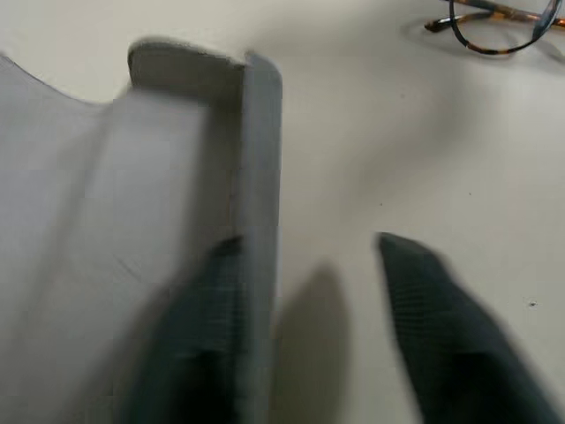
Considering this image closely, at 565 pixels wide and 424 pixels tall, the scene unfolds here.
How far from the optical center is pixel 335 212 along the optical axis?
121 millimetres

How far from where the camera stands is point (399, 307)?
0.091 metres

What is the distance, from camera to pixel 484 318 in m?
0.067

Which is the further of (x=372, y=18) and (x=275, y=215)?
(x=372, y=18)

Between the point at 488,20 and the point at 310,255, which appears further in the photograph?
the point at 488,20

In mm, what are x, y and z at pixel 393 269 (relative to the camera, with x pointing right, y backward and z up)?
(31, -97, -15)

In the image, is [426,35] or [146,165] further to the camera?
[426,35]

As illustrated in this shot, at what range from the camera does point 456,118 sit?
15.3 cm

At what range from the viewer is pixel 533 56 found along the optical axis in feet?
0.592

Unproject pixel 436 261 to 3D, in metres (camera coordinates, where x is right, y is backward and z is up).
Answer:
(0.038, -0.085, -0.011)

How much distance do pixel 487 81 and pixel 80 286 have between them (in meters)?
0.192

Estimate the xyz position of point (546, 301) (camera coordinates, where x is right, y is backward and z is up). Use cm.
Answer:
(8.2, -10.7, -2.7)

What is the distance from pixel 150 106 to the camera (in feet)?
0.448

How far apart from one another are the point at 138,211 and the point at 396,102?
119 mm

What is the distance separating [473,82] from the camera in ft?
0.551

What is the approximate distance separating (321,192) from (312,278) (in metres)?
0.034

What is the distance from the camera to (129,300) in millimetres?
96

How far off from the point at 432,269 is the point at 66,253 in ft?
0.312

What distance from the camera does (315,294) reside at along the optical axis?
0.103 meters

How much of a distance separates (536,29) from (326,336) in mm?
213

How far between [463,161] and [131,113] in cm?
13.2

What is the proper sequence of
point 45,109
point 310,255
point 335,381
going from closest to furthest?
point 335,381
point 310,255
point 45,109

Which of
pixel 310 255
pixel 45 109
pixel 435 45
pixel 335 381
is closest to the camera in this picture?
pixel 335 381
